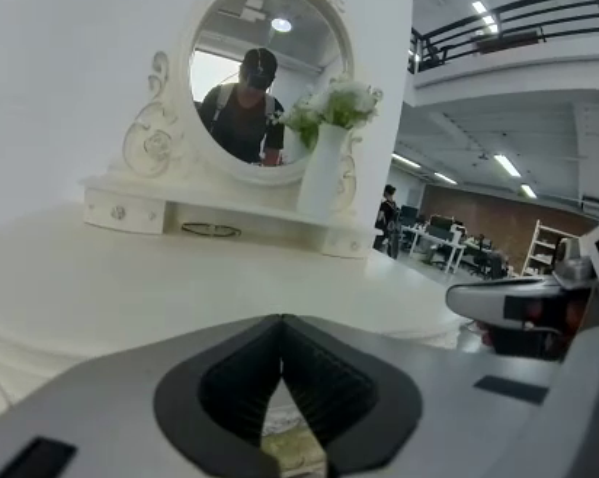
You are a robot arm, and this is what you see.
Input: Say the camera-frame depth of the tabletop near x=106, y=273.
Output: 225 millimetres.
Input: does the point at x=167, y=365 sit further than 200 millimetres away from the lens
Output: Nope.
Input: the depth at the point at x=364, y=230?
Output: 571 millimetres.
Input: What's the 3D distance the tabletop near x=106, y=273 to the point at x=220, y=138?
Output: 400 millimetres.
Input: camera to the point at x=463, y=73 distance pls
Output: 1746 millimetres.
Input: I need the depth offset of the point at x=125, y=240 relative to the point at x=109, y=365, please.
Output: 274 millimetres.
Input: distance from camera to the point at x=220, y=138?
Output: 484 millimetres.
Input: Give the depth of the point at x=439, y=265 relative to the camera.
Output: 5205 millimetres.
